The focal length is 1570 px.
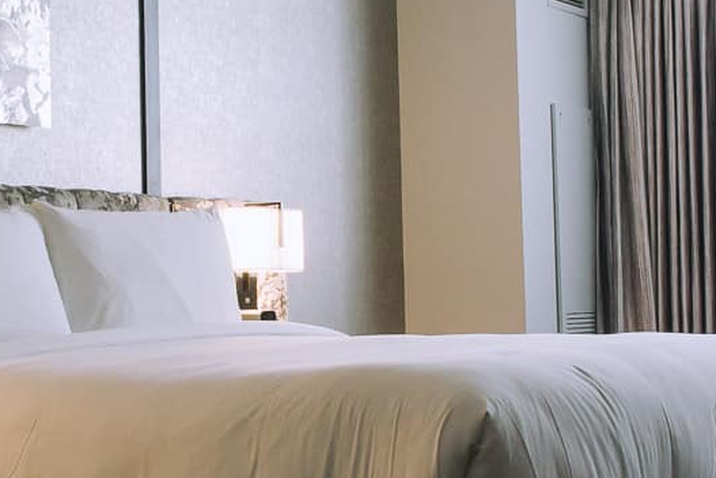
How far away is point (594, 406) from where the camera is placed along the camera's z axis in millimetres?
2544

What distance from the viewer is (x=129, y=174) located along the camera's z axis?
196 inches

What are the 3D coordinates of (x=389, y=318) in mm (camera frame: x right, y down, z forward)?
(125, 321, 6378)

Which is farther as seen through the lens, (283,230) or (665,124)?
(665,124)

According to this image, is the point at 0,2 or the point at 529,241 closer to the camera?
the point at 0,2

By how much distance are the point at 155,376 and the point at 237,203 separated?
2589 millimetres

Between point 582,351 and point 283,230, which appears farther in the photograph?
point 283,230

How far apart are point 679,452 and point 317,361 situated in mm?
645

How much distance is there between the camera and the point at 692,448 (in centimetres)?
281

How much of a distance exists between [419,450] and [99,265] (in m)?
1.85

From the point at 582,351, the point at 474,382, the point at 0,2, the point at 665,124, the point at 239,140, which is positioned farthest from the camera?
the point at 665,124

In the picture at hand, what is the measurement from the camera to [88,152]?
4.81m

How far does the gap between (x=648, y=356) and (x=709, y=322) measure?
11.9 ft

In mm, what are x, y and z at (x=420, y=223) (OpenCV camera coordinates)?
(255, -65, 6467)

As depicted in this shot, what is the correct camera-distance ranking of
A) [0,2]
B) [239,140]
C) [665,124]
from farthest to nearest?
[665,124] > [239,140] > [0,2]

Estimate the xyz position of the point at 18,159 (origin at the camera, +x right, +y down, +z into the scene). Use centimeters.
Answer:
(-99, -23, 453)

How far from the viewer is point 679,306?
6.55 m

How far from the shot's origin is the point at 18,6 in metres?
4.50

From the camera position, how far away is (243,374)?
2.59m

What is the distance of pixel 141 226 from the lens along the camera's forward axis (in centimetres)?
417

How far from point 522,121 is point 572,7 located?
0.76m

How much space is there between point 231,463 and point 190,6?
3153 mm

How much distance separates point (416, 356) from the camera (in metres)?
2.76
